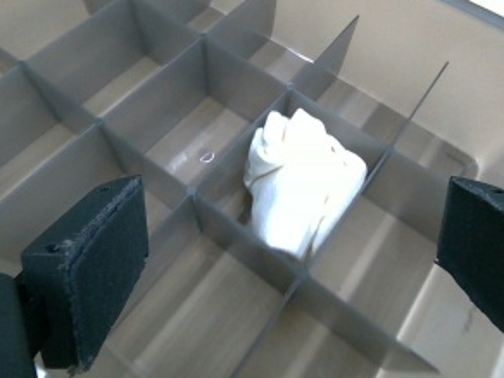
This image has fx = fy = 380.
> What's the camera depth reading for the white cloth at (304, 175)?
It's roughly 0.175 metres from the lens.
> How wide does the white cloth at (304, 175) measure?
About 0.052 metres.
